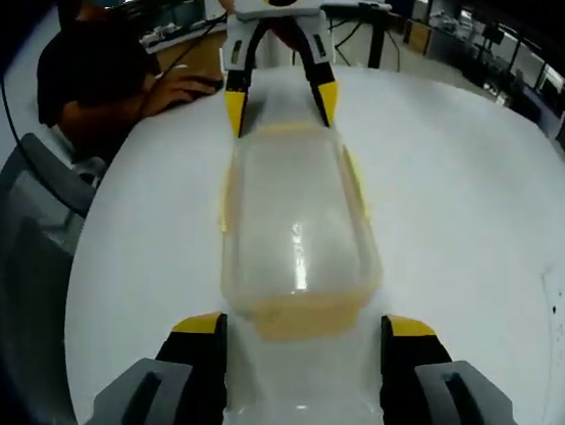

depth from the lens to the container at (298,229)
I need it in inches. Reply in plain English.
About 6 inches.
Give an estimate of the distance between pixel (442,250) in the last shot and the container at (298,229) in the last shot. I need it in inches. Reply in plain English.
Somewhere around 5 inches.
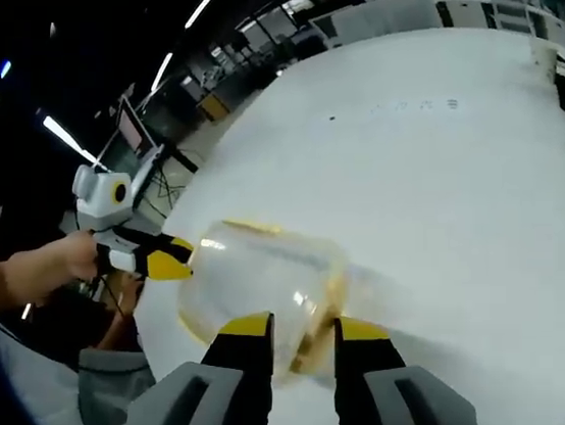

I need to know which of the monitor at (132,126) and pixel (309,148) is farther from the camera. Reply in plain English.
The monitor at (132,126) is the more distant one.
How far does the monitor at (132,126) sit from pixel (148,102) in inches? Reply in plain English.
I get 225 inches.
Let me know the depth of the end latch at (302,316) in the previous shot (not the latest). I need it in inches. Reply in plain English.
The depth is 5 inches.
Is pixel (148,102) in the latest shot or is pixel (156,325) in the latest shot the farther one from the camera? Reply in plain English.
Pixel (148,102) in the latest shot, it's more distant.
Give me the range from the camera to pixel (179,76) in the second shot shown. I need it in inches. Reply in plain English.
Somewhere near 176 inches.
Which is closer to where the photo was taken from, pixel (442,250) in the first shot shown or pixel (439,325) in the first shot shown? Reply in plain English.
Pixel (439,325) in the first shot shown.
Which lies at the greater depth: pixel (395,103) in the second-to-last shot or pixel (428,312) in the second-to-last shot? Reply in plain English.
pixel (395,103) in the second-to-last shot
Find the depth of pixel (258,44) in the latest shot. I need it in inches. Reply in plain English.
149 inches or so.
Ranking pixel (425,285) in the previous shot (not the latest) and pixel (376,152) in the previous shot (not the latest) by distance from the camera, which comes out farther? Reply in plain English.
Pixel (376,152) in the previous shot (not the latest), it's more distant.
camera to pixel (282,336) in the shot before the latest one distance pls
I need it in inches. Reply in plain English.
Pixel (282,336) in the shot before the latest one sits about 5 inches away.
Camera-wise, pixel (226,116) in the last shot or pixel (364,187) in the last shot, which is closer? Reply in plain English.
Looks like pixel (364,187) in the last shot.
